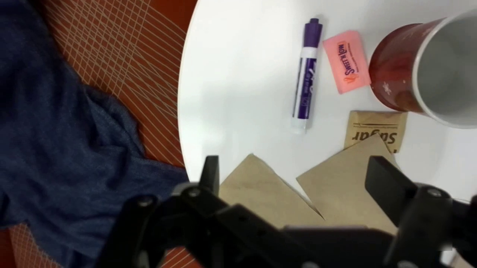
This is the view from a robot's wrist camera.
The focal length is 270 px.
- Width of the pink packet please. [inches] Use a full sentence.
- The width of the pink packet is 1.4 inches.
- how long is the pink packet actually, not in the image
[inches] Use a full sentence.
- Along its longest axis, the pink packet measures 2.4 inches.
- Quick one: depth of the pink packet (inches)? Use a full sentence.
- From the viewpoint of this photo, the pink packet is 11.7 inches away.
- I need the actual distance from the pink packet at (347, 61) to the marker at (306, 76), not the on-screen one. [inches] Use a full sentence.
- The estimated distance from the marker to the pink packet is 1.8 inches.
